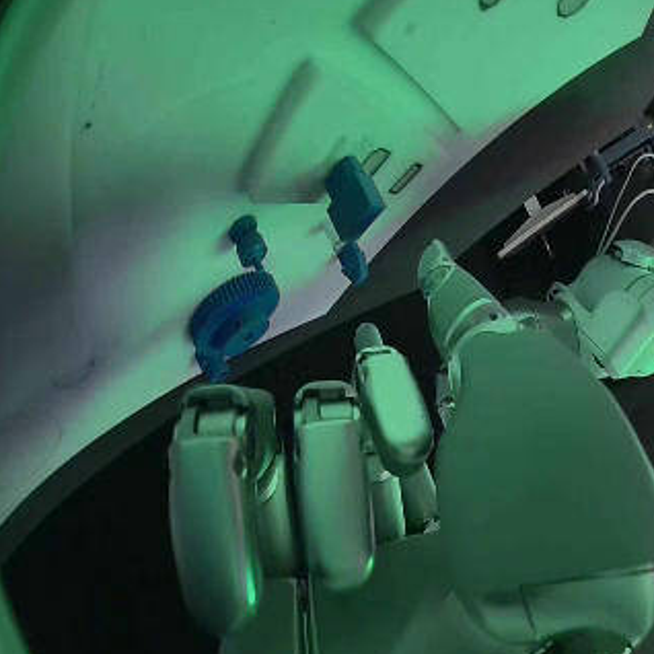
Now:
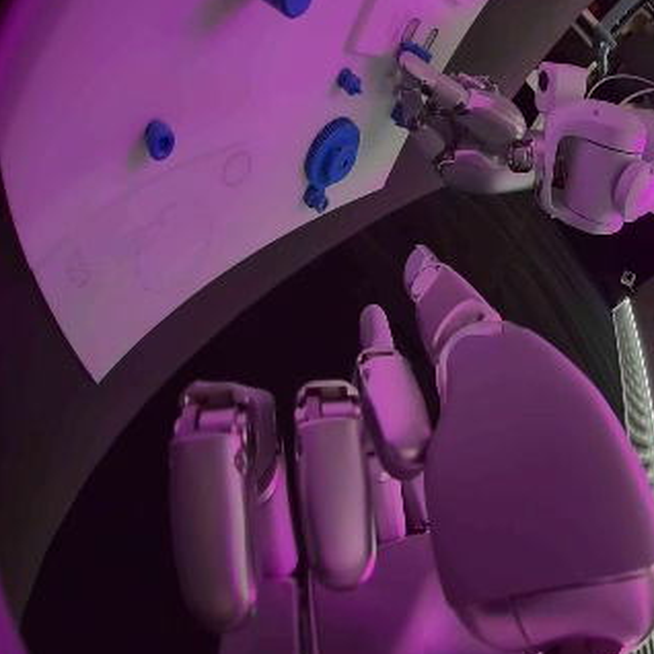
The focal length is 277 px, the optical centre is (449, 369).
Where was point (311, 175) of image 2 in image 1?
[198, 343]
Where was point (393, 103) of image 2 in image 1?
[340, 243]
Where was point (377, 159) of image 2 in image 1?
[314, 296]
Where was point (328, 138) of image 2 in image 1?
[218, 311]
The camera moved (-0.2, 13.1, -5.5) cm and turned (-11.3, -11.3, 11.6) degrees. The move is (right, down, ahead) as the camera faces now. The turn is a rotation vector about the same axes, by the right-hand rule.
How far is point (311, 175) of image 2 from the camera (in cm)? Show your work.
Same point in image 1: (198, 343)
Lens distortion: too large to triangulate
Depth by eye ≈ 20.8 cm
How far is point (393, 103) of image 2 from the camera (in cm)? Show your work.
Same point in image 1: (340, 243)
Lens distortion: too large to triangulate
Depth by eye ≈ 24.4 cm
